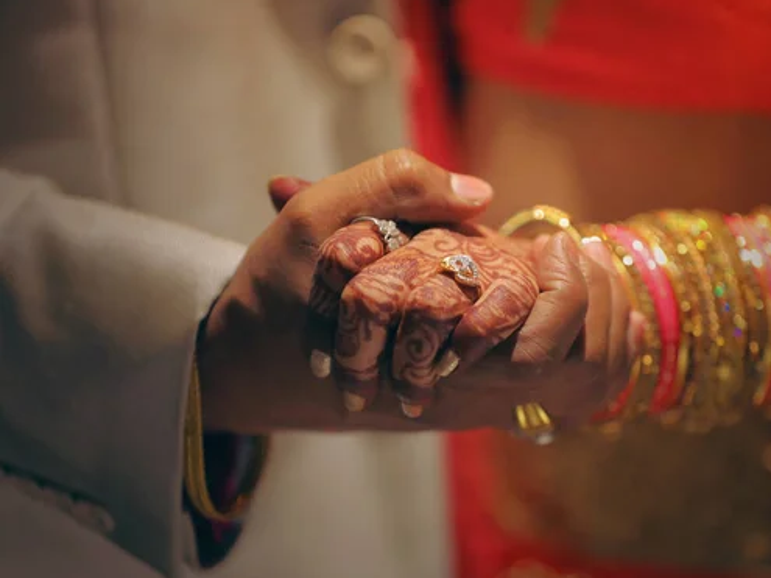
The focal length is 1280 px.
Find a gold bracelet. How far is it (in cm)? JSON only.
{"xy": [622, 268], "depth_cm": 39.7}
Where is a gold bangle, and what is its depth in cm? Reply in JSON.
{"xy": [700, 321], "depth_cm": 39.7}
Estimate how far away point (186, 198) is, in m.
0.471
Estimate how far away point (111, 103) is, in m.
0.448
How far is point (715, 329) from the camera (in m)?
0.397
